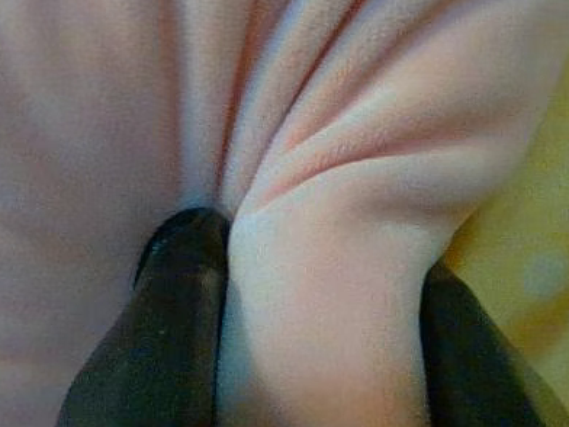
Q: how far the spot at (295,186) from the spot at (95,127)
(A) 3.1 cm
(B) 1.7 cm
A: A
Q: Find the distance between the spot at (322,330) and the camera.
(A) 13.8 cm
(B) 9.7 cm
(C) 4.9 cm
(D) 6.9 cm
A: D
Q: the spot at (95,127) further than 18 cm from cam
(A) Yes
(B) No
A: B
